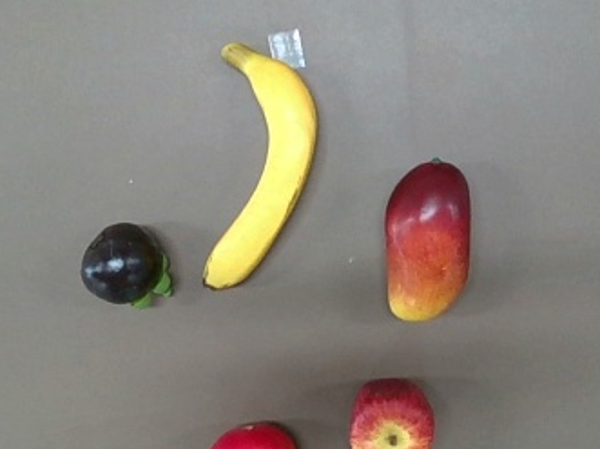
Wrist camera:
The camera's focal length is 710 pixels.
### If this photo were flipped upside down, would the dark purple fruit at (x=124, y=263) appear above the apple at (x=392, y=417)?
no

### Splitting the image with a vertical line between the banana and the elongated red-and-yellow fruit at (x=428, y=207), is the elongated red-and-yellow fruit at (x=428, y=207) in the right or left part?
right

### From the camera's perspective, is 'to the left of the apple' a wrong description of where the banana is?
no

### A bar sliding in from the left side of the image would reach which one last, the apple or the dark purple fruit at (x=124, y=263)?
the apple

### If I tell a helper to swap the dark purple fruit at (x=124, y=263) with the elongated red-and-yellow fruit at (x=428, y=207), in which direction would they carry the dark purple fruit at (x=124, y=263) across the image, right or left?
right

